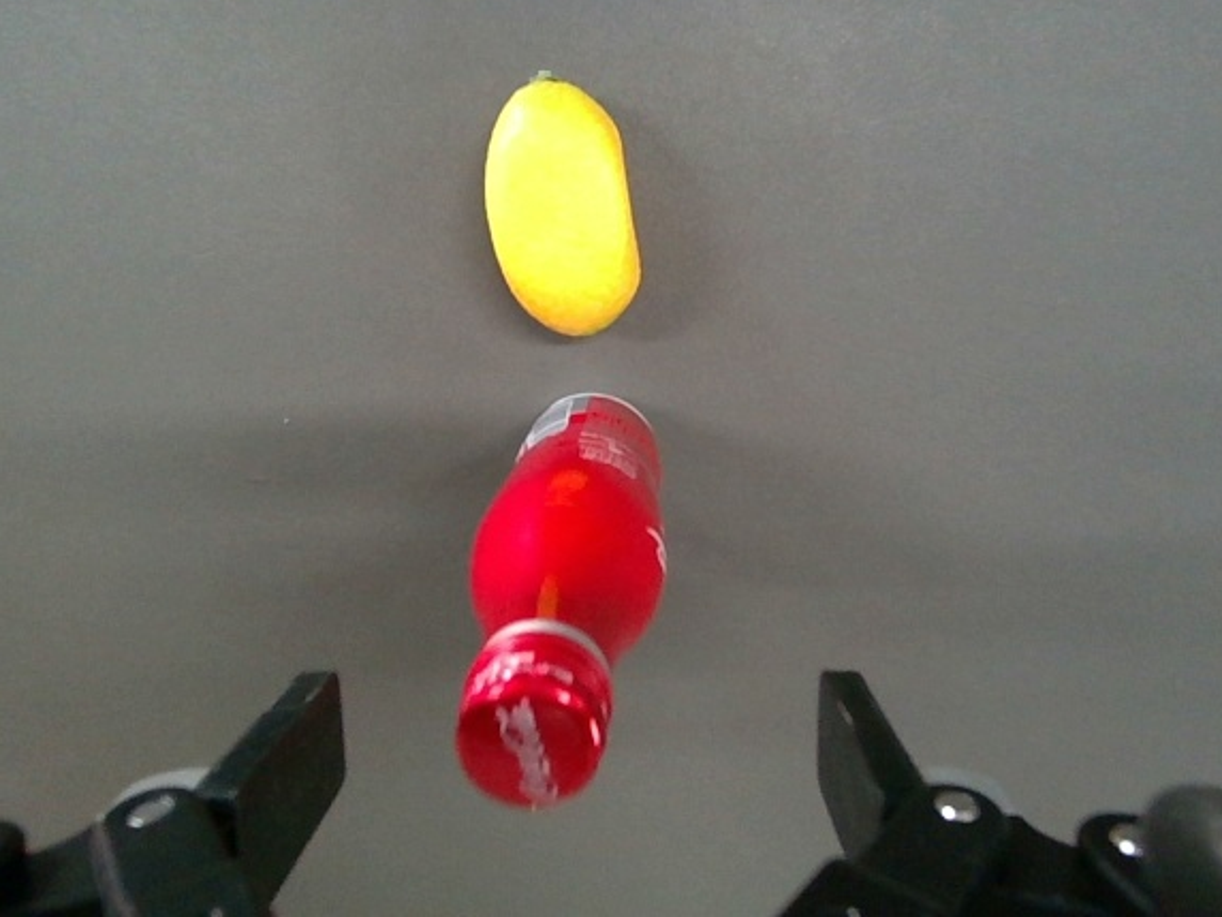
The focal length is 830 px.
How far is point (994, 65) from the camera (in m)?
0.29
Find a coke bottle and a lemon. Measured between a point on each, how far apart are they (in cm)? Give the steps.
Coke bottle: pixel (565, 576), depth: about 18.4 cm
Lemon: pixel (560, 206), depth: about 25.8 cm
Offset across the image: about 10.1 cm
Depth offset = 25.8 - 18.4 = 7.4 cm
Straight-line distance = sqrt(offset across the image^2 + depth offset^2) = sqrt(10.1^2 + 7.4^2) = 12.5 cm
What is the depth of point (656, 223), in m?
0.30
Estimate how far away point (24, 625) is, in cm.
33.3
